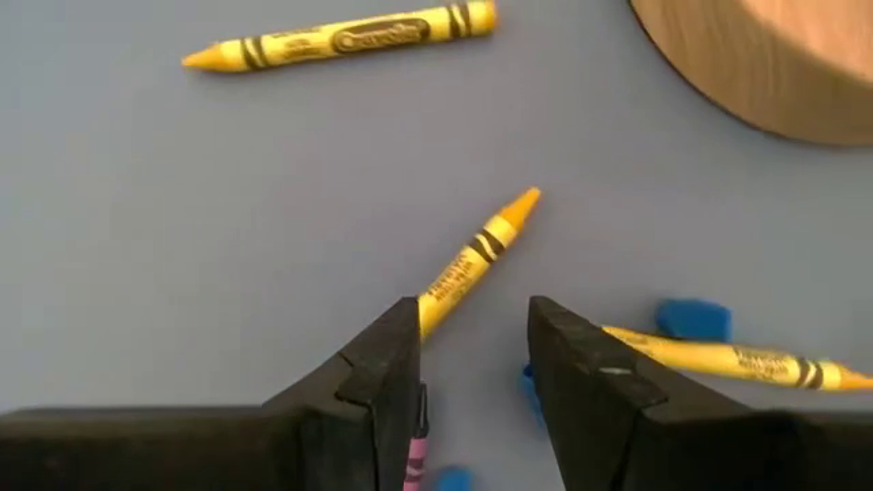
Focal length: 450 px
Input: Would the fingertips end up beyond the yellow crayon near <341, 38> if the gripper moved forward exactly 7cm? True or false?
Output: True.
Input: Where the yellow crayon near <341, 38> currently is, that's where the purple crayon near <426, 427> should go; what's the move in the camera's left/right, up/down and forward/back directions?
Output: Left: 2.5cm, up: 11.0cm, forward: 0.8cm.
